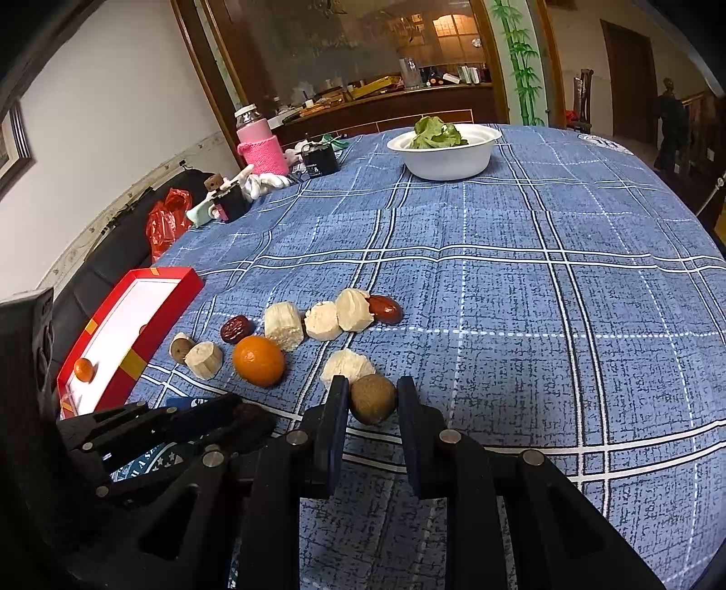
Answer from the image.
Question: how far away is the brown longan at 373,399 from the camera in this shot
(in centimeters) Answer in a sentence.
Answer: The z-distance from the camera to the brown longan at 373,399 is 11.1 centimeters.

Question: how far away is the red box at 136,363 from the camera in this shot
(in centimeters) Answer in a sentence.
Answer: The z-distance from the camera to the red box at 136,363 is 21.8 centimeters.

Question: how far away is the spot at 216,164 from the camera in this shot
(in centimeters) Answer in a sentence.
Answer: The z-distance from the camera to the spot at 216,164 is 147.8 centimeters.

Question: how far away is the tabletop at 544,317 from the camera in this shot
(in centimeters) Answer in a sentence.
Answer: The z-distance from the camera to the tabletop at 544,317 is 15.2 centimeters.

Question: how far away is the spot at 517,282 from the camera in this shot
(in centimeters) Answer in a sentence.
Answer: The z-distance from the camera to the spot at 517,282 is 17.8 centimeters.

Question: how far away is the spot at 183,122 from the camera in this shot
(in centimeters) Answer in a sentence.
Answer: The z-distance from the camera to the spot at 183,122 is 116.5 centimeters.

